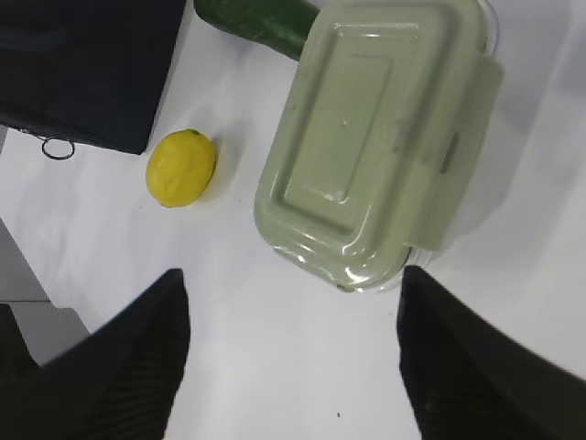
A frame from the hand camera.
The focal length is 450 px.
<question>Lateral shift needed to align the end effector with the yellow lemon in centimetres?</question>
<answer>8.3 cm left.</answer>
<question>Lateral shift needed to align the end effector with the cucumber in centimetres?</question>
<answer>0.3 cm left.</answer>
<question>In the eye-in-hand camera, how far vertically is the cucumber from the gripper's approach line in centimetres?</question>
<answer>Nudge it 5.7 cm up.</answer>
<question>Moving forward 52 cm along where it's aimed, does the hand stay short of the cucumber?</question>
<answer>no</answer>
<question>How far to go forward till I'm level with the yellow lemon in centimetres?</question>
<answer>24.2 cm forward.</answer>
